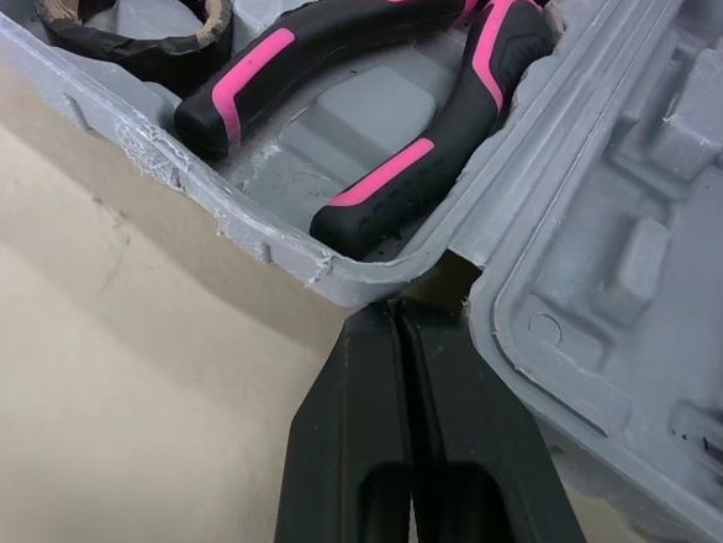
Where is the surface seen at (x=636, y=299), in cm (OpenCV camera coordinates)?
(5.8, 0.6, 10.2)

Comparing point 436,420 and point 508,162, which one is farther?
point 508,162

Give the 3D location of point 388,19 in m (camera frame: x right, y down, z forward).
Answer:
(0.007, -0.066, 0.125)

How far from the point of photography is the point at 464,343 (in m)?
0.077

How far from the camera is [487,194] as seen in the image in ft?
0.327

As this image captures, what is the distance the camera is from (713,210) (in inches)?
4.84

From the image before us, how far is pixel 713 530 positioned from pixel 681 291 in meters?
0.053

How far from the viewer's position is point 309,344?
9.8 cm

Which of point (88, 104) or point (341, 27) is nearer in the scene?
point (88, 104)

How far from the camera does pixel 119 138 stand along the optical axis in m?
0.100

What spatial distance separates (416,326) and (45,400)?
0.070 metres

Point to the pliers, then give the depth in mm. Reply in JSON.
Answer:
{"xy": [272, 66], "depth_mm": 106}

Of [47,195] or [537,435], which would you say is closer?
[537,435]

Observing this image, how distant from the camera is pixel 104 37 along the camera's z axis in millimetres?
103

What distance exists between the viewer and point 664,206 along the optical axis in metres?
0.120

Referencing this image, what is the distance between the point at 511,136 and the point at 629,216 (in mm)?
35

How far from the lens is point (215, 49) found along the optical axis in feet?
0.368

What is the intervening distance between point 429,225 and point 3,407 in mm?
86
